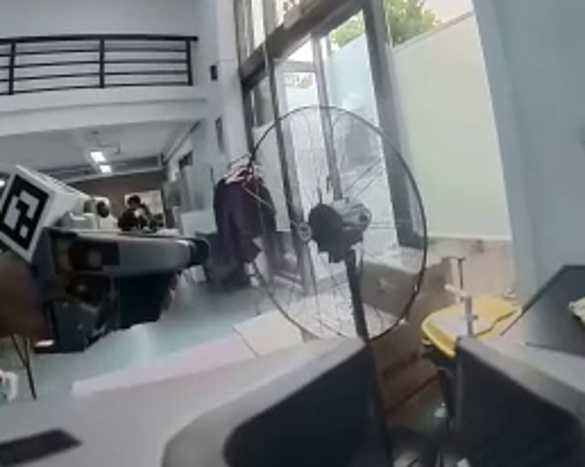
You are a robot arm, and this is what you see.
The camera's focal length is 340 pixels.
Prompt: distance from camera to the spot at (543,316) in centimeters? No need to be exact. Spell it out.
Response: sixty centimetres

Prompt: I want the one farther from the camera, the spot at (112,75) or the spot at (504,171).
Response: the spot at (112,75)

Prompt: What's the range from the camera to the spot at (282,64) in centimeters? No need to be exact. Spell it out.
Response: three hundred forty-two centimetres

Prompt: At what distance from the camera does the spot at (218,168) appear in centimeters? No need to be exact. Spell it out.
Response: four hundred sixty-eight centimetres

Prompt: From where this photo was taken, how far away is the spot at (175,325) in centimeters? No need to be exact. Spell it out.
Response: three hundred fifty-six centimetres

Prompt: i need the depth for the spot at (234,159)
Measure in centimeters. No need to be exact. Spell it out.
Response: four hundred twenty-two centimetres

